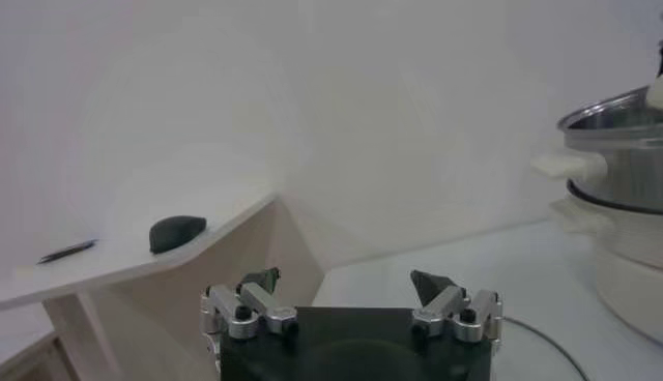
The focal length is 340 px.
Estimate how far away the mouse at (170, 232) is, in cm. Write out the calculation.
True size: about 8.8 cm
Opposite edges: (149, 241), (205, 220)
Apparent size = sqrt((205 - 149)^2 + (241 - 220)^2) = 60 px
Distance from the camera = focal length * true size / apparent size = 340 * 8.8 / 60 = 49.9 cm
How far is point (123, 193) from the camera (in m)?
0.824
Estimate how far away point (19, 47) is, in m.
0.758
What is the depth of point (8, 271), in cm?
96.6
